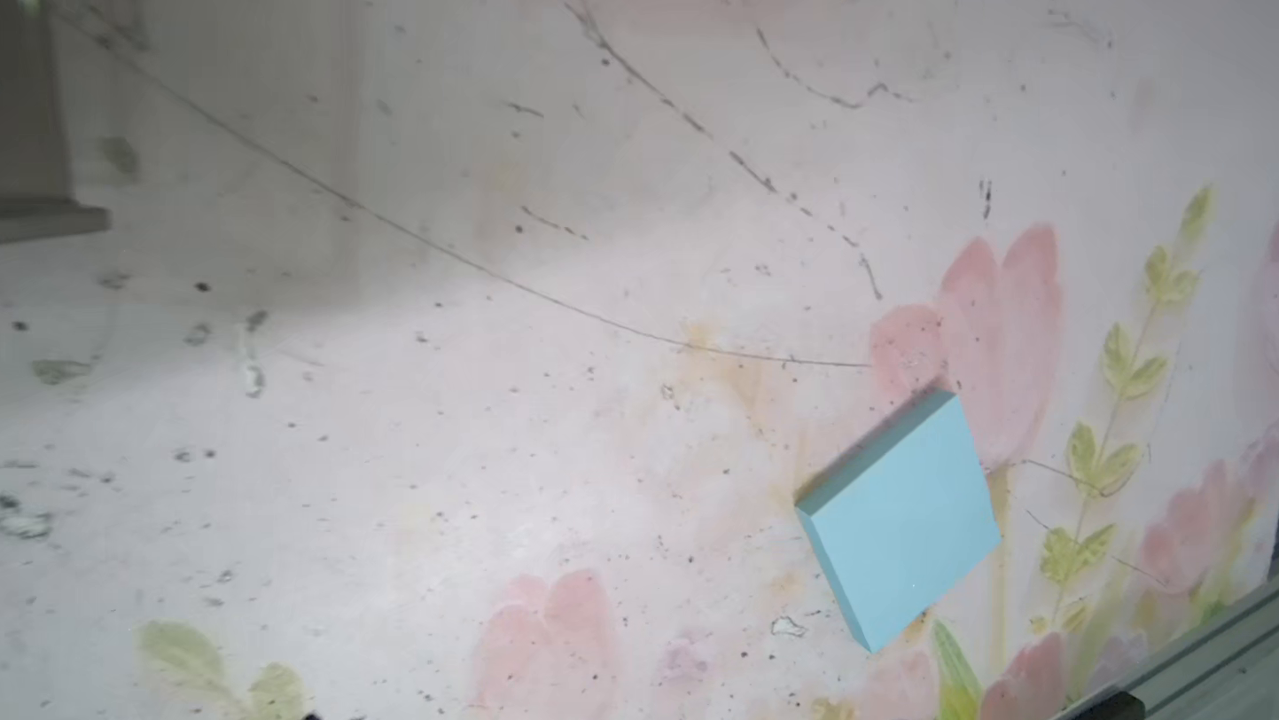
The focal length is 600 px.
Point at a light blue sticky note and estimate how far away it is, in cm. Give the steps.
Pixel: (900, 526)
Edges: (830, 581), (977, 461)
Span in the image = sqrt((977 - 830)^2 + (581 - 461)^2) = 190 px
Real span ≈ 7.9 cm
Distance from the camera = focal length * real span / span in the image = 600 * 7.9 / 190 = 24.9 cm
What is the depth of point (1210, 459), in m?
0.33
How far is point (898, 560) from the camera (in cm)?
24.7
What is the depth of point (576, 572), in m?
0.21
